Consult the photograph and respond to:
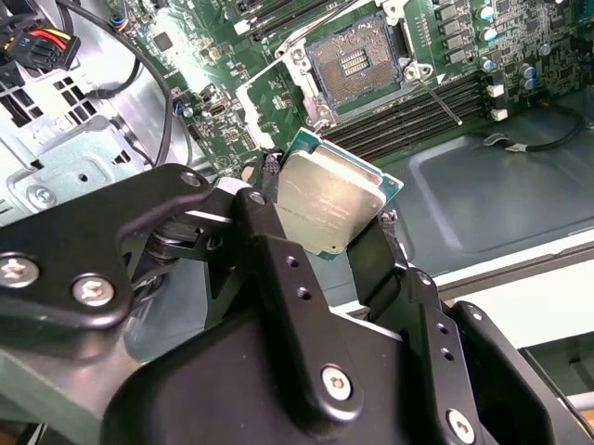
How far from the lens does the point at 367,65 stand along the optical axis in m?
0.271

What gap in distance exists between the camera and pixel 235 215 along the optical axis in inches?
4.35

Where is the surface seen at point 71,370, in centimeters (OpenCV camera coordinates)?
(-3.6, 2.4, 5.8)

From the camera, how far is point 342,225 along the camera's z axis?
15.5 cm

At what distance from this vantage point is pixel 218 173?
32.8 cm

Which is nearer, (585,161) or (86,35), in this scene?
(585,161)

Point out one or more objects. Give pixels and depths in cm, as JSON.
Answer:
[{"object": "cpu cover", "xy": [323, 111], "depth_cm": 28.9}, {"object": "thin locking lever", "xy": [450, 112], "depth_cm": 28.9}]

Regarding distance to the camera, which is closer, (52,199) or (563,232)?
(563,232)

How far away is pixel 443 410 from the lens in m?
0.070

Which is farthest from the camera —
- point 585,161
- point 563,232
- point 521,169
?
point 521,169

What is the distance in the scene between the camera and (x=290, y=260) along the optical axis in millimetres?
90

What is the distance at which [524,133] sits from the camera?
271mm

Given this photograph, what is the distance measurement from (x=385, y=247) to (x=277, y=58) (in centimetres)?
18.9

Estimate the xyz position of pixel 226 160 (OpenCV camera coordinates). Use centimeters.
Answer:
(-6.0, -5.1, 32.1)

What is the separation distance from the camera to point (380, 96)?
0.934 ft

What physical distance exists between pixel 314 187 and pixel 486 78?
0.662ft

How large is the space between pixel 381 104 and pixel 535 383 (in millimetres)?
236
